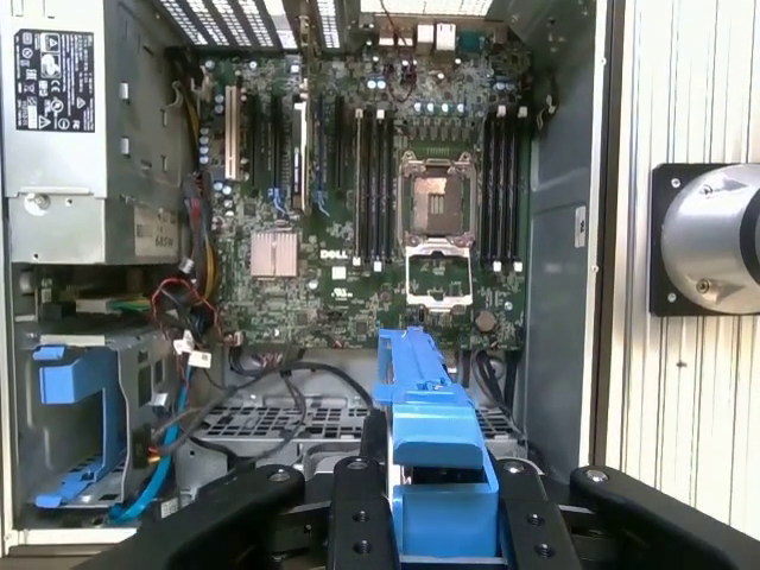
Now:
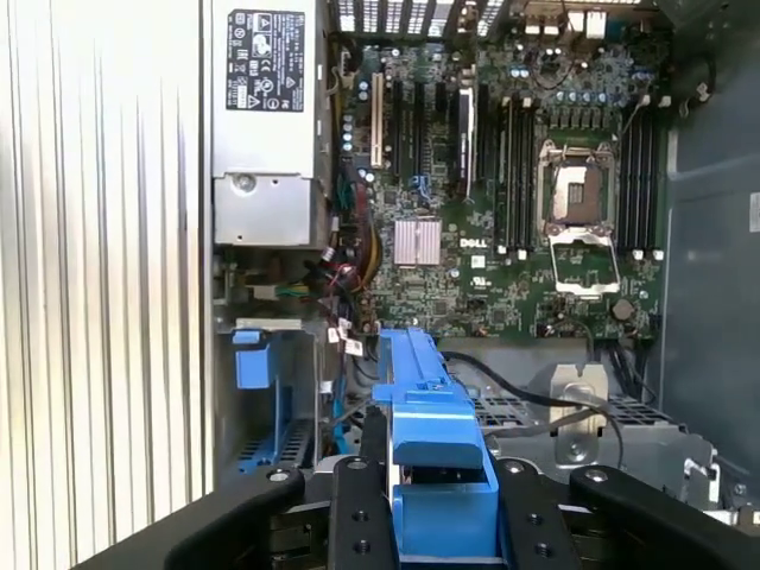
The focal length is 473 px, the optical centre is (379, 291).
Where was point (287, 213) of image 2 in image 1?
[82, 232]
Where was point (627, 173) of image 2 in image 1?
[489, 184]
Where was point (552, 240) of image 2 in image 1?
[409, 251]
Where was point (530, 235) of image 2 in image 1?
[390, 246]
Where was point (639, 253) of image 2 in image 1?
[497, 265]
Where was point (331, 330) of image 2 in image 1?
[177, 342]
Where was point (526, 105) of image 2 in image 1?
[380, 116]
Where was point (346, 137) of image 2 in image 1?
[202, 150]
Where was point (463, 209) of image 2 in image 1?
[323, 220]
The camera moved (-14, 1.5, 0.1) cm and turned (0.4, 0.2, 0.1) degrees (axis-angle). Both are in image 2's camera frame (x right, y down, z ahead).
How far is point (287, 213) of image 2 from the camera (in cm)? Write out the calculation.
Same point in image 1: (82, 232)
Lens distortion: small
Corrected for the turn = (82, 232) rotated by (-0.4, -0.2, -0.1) degrees = (80, 236)
Disparity in x = 80 - 287 = -207 px
Pixels from centre = 80 - 379 = -299 px
Depth = (focal length × move right - pixels from centre × move ahead) / disparity = (473 × (-14) - (-299) × 0.1) / (-207) = (-6622 - (-29.9)) / (-207) = -6592.1 / (-207) = 31.8 cm
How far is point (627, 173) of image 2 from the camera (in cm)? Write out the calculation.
Same point in image 1: (489, 184)
Lens distortion: small
Corrected for the turn = (489, 184) rotated by (-0.4, -0.2, -0.1) degrees = (487, 187)
Disparity in x = 487 - 627 = -140 px
Pixels from centre = 487 - 379 = 108 px
Depth = (focal length × move right - pixels from centre × move ahead) / disparity = (473 × (-14) - 108 × 0.1) / (-140) = (-6622 - 10.8) / (-140) = -6632.8 / (-140) = 47.4 cm
